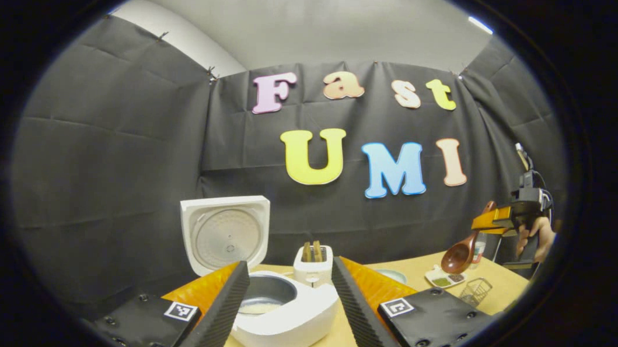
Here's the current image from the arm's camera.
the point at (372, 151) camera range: 94.1 centimeters.
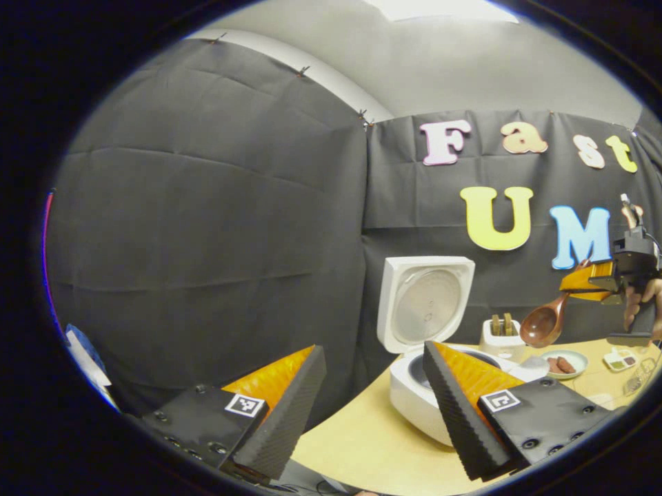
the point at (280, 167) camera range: 80.4 centimeters.
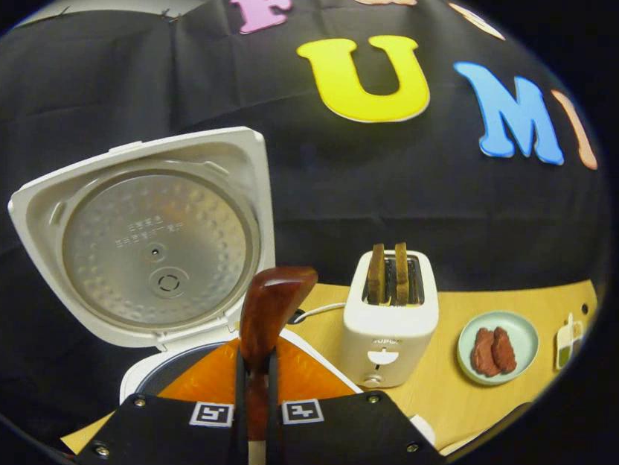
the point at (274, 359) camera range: 10.1 centimeters.
